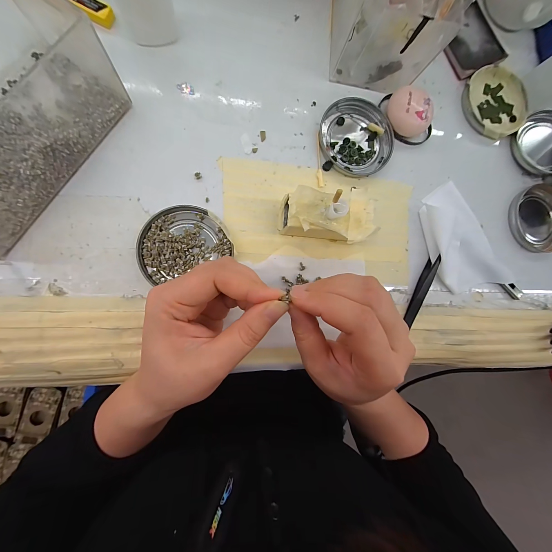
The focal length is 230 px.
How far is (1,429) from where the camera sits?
1.344ft

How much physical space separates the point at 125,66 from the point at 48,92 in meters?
0.068

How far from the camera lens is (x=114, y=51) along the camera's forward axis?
21.4 cm

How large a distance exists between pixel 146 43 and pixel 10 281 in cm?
24.1

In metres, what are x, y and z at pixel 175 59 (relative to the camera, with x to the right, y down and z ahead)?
(-0.096, -0.207, 0.224)

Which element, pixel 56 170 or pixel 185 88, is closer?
pixel 56 170

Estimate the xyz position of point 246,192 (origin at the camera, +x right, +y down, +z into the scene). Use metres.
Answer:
(-0.029, -0.081, 0.227)

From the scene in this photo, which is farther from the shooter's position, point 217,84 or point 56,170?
point 217,84

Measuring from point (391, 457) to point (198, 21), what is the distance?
467 millimetres

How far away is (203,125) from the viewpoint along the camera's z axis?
22.3 centimetres

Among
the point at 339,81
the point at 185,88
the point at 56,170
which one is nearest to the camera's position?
the point at 56,170

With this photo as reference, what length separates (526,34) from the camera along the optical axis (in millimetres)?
294

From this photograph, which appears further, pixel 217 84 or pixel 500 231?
pixel 500 231

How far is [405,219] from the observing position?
254mm

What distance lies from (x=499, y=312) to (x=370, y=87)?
286mm

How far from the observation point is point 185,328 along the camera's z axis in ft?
0.474

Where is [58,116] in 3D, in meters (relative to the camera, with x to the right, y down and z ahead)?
(-0.183, -0.135, 0.198)

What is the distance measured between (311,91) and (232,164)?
116mm

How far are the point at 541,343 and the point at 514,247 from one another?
0.365ft

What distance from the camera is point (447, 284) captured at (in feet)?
0.831

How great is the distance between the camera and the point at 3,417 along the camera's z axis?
16.15 inches

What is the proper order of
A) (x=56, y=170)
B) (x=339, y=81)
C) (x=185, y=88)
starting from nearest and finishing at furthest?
1. (x=56, y=170)
2. (x=185, y=88)
3. (x=339, y=81)

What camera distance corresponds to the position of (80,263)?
0.201 m
